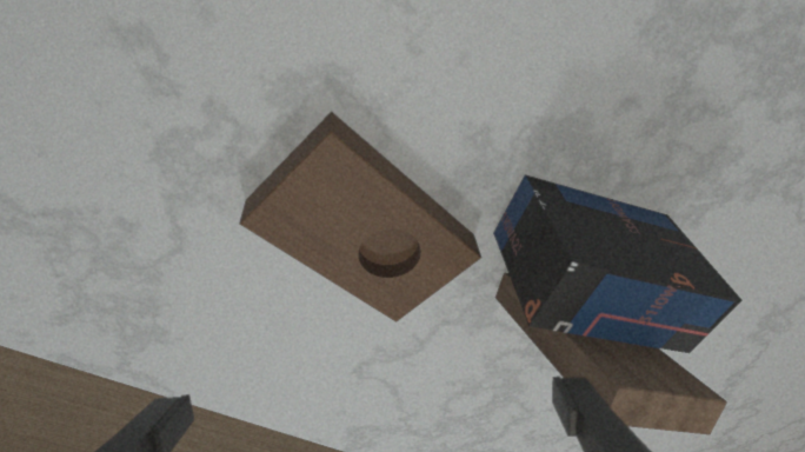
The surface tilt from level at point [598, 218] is 90 deg.
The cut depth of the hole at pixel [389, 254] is 0.9 cm.
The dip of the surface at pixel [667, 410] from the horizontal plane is 19 deg.
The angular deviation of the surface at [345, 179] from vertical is 90 deg.
